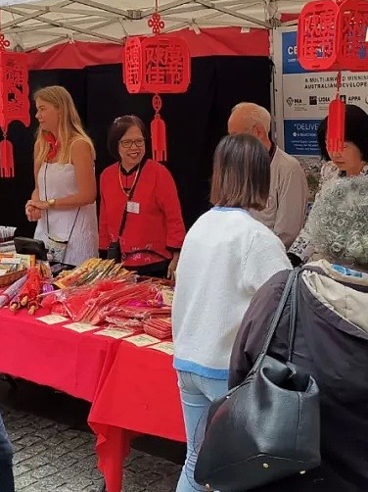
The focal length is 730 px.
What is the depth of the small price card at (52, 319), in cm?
342.4
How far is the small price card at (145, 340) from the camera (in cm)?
303.9
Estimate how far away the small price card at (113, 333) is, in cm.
316.4
